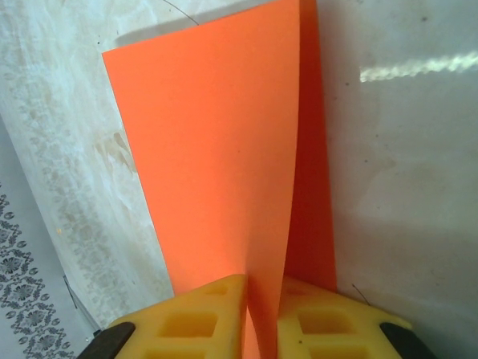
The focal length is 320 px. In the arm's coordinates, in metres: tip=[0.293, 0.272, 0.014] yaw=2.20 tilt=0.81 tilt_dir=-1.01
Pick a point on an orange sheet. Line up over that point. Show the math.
Orange sheet: at (220, 97)
Where the gripper would land: (259, 288)
Gap right in the image: about -0.018 m
Gap up in the image: about 0.054 m
Image right, in the arm's axes = (cos(yaw), sin(yaw)) = (cos(2.20), sin(2.20)) = (-0.589, 0.808)
Image up, in the arm's axes = (-sin(yaw), cos(yaw)) = (-0.808, -0.589)
Move = gap right * image right + gap up * image up = -0.018 * (-0.589, 0.808) + 0.054 * (-0.808, -0.589) = (-0.033, -0.046) m
Goal = tip + move = (0.293, 0.272) + (-0.033, -0.046) = (0.260, 0.226) m
Length of the move = sqrt((-0.033)^2 + (-0.046)^2) = 0.057 m
Lined up before moving (within 0.02 m)? 0.057 >= 0.02, so no
